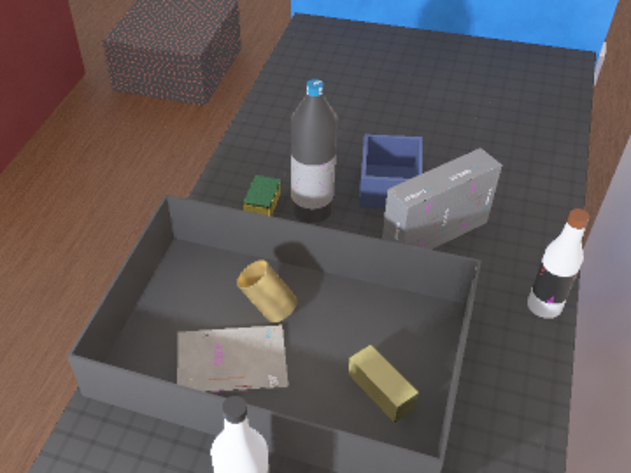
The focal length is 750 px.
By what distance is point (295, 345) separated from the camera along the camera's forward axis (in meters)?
1.34

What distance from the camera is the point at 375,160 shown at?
167.4 cm

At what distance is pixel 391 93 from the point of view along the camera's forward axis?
1876mm

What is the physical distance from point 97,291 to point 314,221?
125.6 cm

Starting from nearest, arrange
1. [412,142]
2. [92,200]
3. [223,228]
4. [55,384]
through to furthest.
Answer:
[223,228] → [412,142] → [55,384] → [92,200]

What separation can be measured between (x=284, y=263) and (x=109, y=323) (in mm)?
368

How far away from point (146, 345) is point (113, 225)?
1525mm

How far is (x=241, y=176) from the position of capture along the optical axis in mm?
1658

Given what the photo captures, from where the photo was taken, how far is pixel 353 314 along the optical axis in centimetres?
139.1

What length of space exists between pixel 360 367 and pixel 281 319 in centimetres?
17.7

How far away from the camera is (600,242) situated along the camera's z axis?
2243 mm

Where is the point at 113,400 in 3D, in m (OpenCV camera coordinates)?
(-0.342, 0.278, 1.233)

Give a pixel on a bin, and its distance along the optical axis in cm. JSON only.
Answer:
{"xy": [388, 163], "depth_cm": 167.9}

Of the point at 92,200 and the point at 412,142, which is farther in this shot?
the point at 92,200

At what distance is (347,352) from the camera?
1331 mm

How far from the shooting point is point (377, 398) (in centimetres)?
124.8

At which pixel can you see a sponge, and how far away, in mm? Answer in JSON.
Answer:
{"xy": [262, 195], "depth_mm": 1555}

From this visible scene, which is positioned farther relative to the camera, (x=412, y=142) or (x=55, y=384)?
(x=55, y=384)

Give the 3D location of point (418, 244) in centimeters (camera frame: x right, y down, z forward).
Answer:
(19.6, 1.6, 147.1)

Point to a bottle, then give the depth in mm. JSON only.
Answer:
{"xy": [560, 268], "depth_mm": 1308}
